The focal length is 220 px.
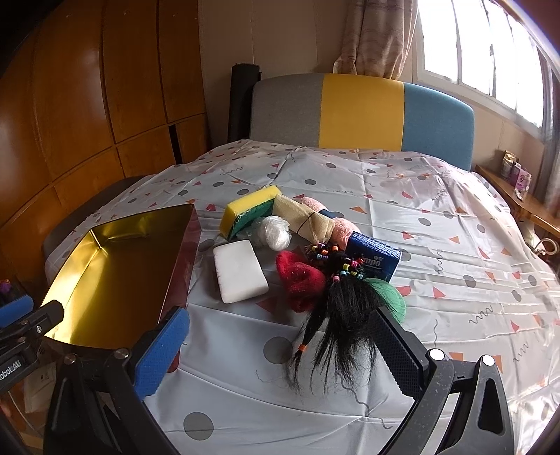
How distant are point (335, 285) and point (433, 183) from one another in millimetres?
515

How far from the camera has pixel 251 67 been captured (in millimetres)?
917

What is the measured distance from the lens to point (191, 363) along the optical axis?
0.623 feet

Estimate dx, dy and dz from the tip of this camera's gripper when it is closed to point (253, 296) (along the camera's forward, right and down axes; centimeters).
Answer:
(12.3, -3.1, 2.6)

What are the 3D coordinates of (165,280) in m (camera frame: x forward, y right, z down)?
(0.287, -0.169, 0.053)

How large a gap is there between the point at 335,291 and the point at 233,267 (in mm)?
136

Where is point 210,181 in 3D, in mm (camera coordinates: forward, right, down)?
(559, -189, -174)

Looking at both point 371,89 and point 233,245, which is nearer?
point 233,245

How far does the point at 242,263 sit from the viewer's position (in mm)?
279

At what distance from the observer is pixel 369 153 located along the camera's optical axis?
2.516ft

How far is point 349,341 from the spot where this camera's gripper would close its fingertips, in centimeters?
7.6

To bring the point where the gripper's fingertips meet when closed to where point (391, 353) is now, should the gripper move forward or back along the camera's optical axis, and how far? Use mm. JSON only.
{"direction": "back", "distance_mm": 53}

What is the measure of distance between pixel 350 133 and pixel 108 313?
1.014 m

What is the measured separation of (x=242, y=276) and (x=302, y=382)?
0.472ft

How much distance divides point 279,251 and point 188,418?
0.254 m

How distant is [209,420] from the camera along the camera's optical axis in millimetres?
143

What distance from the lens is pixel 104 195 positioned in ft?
2.162

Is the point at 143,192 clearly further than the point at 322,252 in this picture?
Yes

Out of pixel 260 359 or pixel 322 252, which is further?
pixel 322 252

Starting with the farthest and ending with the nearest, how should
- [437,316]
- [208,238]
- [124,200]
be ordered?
[124,200] > [208,238] > [437,316]

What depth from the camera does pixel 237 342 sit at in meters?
0.211

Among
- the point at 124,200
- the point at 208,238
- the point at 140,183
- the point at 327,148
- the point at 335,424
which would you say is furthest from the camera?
the point at 327,148

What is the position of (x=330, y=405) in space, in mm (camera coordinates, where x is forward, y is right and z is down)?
(155, 48, 149)

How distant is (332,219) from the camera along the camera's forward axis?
0.999 feet

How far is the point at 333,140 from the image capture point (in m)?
0.869

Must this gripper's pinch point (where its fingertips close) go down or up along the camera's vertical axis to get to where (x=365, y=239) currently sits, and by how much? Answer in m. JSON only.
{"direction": "up", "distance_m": 0.044}

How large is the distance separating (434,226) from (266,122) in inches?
35.69
